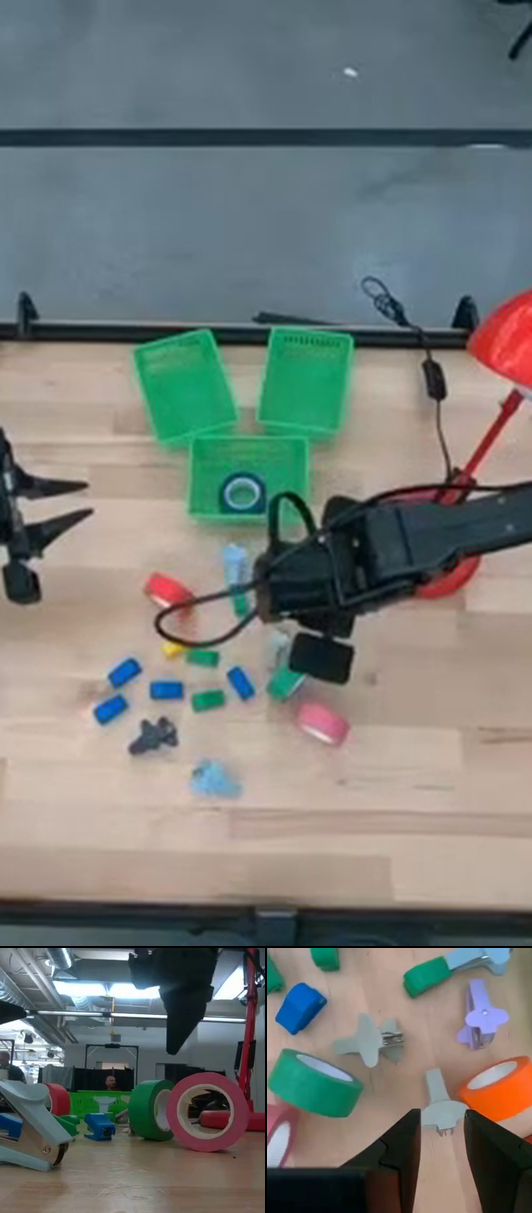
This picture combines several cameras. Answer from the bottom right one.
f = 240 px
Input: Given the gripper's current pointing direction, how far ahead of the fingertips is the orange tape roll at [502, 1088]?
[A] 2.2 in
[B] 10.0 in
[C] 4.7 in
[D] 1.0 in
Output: [A]
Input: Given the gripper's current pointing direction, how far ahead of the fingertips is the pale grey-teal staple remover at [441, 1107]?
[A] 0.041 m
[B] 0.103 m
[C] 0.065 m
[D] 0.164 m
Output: [C]
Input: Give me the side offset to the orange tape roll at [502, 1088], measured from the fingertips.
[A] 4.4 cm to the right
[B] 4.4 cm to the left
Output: [A]
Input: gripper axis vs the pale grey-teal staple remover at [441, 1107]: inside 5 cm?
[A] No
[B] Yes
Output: [B]
